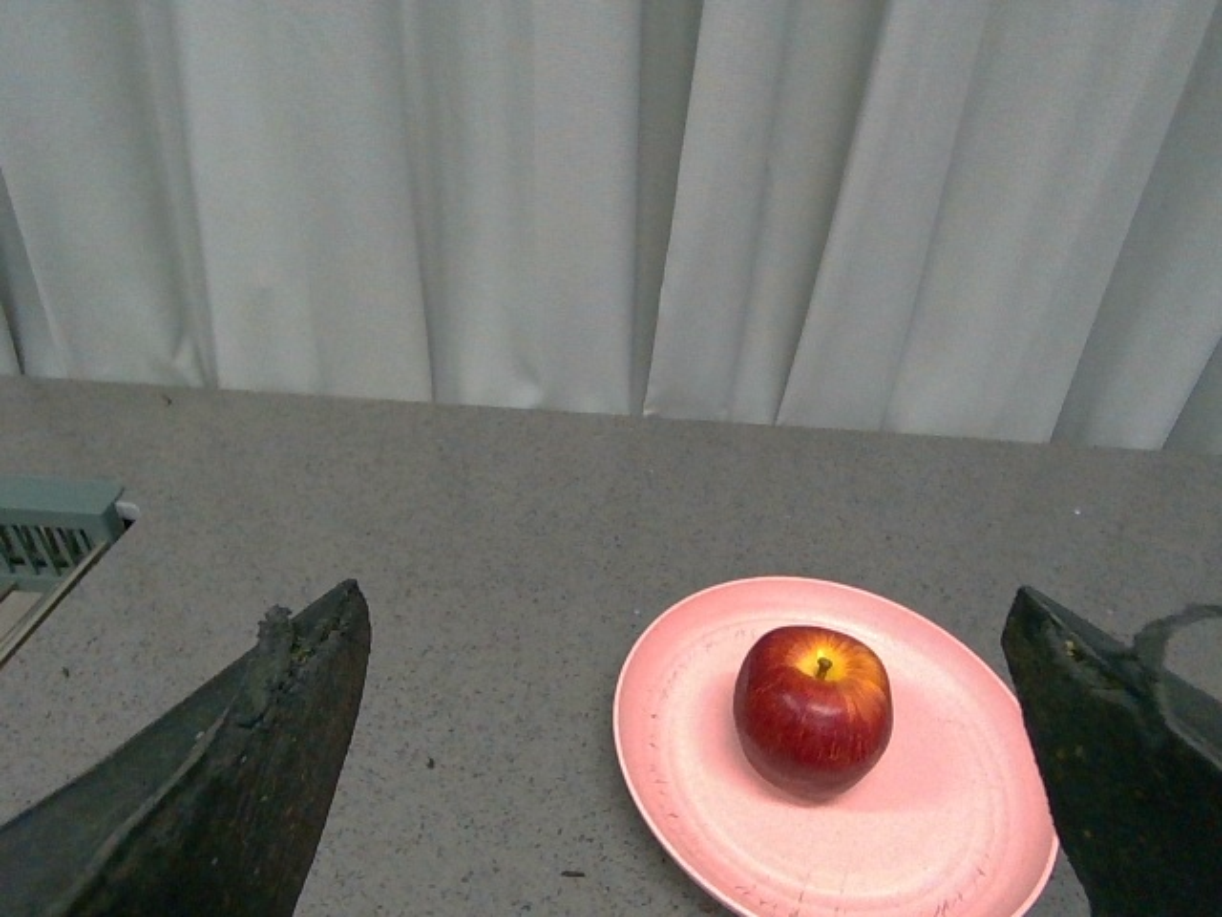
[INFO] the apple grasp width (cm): 7.6
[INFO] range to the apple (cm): 35.5
